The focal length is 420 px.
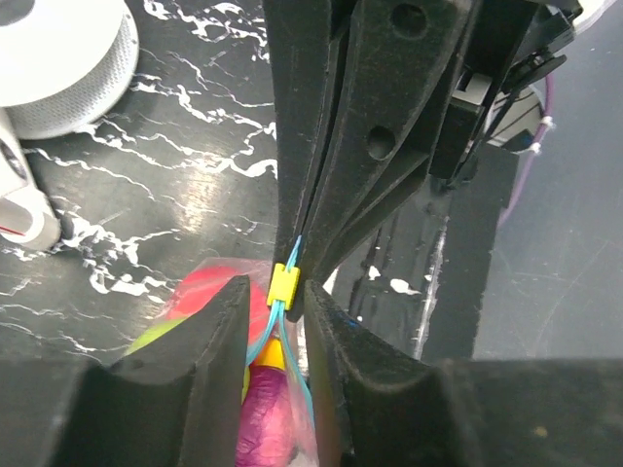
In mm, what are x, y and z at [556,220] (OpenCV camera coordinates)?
(261, -14, 467)

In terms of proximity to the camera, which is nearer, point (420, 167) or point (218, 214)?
point (420, 167)

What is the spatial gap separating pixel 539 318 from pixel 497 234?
93 mm

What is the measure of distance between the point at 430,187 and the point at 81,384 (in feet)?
1.461

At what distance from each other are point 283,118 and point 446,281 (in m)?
0.344

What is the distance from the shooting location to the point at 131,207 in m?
0.386

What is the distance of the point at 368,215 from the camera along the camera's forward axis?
0.168 metres

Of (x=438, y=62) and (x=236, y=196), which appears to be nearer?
(x=438, y=62)

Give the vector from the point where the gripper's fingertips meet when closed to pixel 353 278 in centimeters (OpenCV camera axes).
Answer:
(5.4, 2.5, 26.7)

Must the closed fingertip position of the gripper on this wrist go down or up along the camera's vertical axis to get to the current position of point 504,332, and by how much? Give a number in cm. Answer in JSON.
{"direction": "down", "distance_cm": 7.9}

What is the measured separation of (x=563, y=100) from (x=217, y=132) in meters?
0.396

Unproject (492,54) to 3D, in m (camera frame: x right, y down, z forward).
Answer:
(0.054, -0.054, 0.131)

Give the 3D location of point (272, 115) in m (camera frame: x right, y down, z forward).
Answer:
(-0.041, -0.122, 0.432)

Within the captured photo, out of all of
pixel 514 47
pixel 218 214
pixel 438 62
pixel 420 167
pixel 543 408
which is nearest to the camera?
pixel 543 408

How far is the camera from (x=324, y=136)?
123 millimetres

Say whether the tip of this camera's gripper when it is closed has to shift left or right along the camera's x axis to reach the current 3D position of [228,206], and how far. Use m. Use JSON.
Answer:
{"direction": "left", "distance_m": 0.068}

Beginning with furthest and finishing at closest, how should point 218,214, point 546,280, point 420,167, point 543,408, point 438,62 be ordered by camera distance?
point 546,280 > point 218,214 > point 420,167 > point 438,62 > point 543,408

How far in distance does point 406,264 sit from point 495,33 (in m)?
0.319

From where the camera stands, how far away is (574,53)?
520 millimetres

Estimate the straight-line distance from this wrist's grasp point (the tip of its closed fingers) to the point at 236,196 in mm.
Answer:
272

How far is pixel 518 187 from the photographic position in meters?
0.467

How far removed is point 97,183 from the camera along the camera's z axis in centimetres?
38.5

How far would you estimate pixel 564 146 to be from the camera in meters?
0.489

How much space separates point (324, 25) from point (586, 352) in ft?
1.541

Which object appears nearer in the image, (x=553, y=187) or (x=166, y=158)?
(x=166, y=158)

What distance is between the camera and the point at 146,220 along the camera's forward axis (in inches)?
15.22

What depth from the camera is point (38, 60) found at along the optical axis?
0.331m
